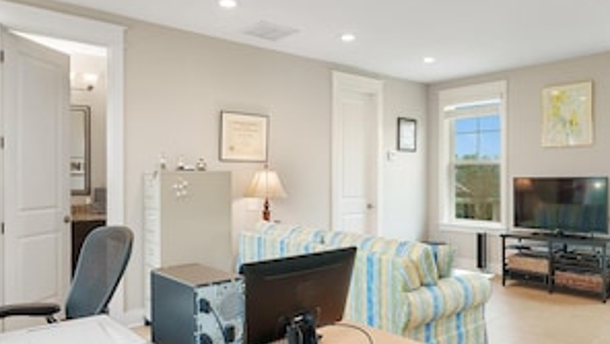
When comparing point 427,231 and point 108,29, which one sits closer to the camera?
point 108,29

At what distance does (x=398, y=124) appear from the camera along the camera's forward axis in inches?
256

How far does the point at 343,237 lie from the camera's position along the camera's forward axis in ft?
11.0

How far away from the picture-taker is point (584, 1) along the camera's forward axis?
11.7 feet

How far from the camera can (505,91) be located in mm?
5907

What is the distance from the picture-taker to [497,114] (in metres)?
6.10

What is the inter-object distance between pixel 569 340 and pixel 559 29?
9.05 ft

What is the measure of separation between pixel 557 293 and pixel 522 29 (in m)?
2.83

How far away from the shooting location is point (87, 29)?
4240 mm

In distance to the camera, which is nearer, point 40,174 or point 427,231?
point 40,174

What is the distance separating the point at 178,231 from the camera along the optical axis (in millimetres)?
4286

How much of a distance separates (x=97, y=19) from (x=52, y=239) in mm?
1853

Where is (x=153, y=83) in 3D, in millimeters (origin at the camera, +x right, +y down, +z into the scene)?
(-1304, -777, 4566)

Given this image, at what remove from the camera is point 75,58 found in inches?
230

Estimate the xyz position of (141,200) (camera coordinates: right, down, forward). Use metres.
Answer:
(-1.40, 0.27, 4.48)

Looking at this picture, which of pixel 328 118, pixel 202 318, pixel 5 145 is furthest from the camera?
pixel 328 118

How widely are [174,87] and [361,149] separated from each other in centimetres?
258

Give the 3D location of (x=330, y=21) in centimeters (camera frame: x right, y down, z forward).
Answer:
(27, -130, 430)

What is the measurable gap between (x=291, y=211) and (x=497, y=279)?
2.71m

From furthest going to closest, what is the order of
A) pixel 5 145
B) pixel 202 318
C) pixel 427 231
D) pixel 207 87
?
pixel 427 231
pixel 207 87
pixel 5 145
pixel 202 318

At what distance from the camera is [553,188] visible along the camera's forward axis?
5205 millimetres

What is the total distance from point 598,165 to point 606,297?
1430 millimetres

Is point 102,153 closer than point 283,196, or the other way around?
point 283,196
